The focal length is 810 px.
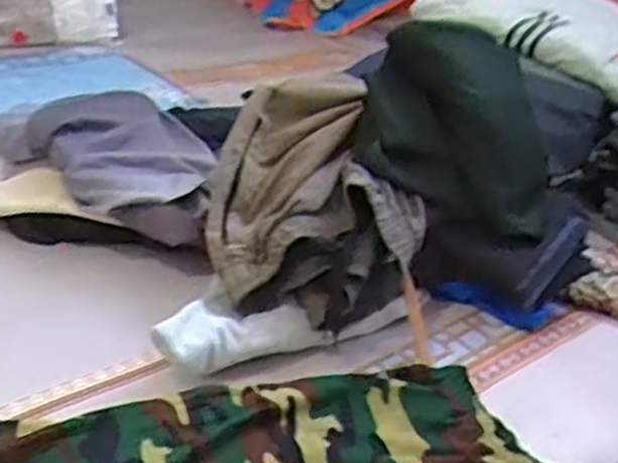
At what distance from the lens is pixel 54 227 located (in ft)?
2.650

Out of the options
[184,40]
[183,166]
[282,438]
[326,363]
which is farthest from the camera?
[184,40]

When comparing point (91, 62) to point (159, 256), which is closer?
point (159, 256)

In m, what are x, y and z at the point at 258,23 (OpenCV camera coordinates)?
(-0.098, -0.408, 1.592)

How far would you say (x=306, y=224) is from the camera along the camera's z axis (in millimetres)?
679

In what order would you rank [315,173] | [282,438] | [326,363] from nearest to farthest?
[282,438] → [326,363] → [315,173]

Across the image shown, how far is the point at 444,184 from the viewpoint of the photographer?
0.757 m

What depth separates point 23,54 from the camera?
1.281m

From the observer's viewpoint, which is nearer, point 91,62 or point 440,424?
point 440,424

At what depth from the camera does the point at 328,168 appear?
0.746m

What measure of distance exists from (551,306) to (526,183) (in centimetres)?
12.1

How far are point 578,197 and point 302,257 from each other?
17.74 inches

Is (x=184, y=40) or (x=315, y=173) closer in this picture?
(x=315, y=173)

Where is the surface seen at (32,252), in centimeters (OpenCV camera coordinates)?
(-26.1, 1.9, 78.6)

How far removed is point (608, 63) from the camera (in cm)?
108.2

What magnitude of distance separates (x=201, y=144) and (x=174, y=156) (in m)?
0.032

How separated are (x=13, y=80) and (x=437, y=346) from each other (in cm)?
77.6

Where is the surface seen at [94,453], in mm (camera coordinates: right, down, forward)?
(-141, 146, 543)

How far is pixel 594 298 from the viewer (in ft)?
2.554

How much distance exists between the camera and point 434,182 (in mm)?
765

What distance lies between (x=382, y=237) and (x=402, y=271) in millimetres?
34

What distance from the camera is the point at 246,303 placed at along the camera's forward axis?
2.192 feet

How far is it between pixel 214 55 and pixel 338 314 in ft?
2.730
